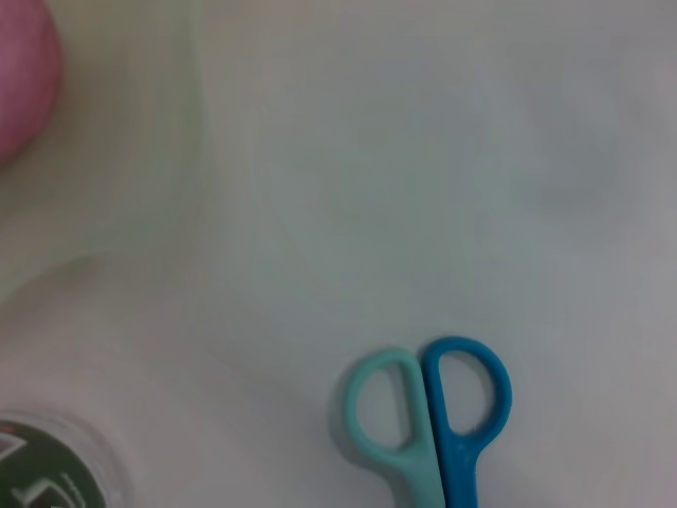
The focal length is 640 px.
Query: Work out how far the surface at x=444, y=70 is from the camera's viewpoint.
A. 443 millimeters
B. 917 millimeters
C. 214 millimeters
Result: C. 214 millimeters
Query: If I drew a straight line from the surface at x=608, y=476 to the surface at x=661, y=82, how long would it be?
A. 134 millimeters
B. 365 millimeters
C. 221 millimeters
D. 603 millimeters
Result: A. 134 millimeters
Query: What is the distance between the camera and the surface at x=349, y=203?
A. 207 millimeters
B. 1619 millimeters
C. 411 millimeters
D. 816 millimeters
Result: A. 207 millimeters
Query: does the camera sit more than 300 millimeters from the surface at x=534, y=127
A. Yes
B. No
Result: B. No
